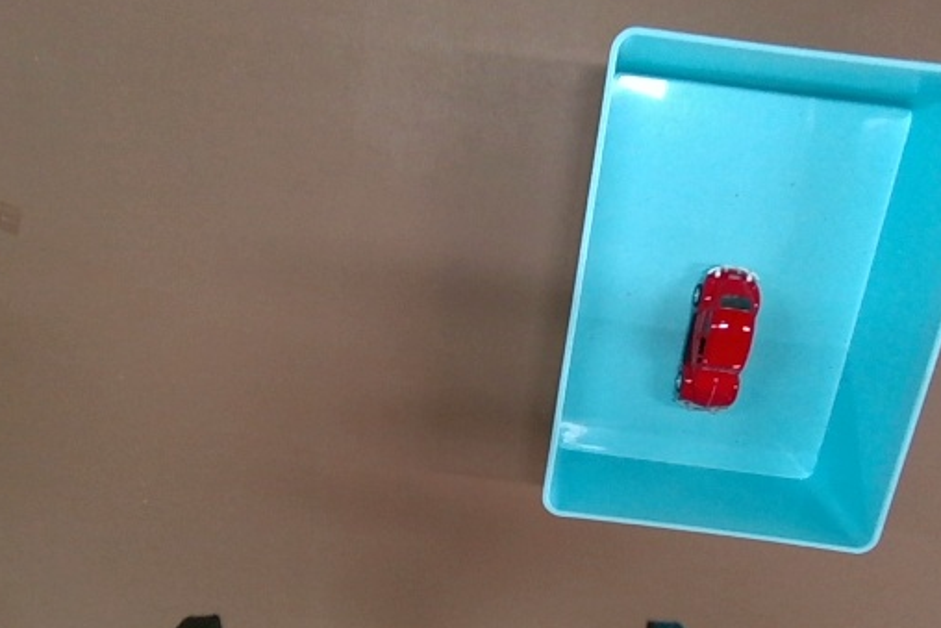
[request] how big is the toy at (719, 338) lengthwise
[reply] In the real world, the longest dimension of the toy at (719, 338) is about 0.110 meters.
[request] Planning a pinch grasp: is the toy at (719, 338) narrower than the 0.07 meters finger gap? Reply YES or NO.
[reply] YES
[request] Quick one: depth of the blue box?
[reply] The z-distance from the camera to the blue box is 0.529 meters.
[request] what's the real distance the blue box at (830, 173) to the toy at (719, 338)
[reply] As the crow flies, the blue box at (830, 173) to the toy at (719, 338) is 0.149 meters.
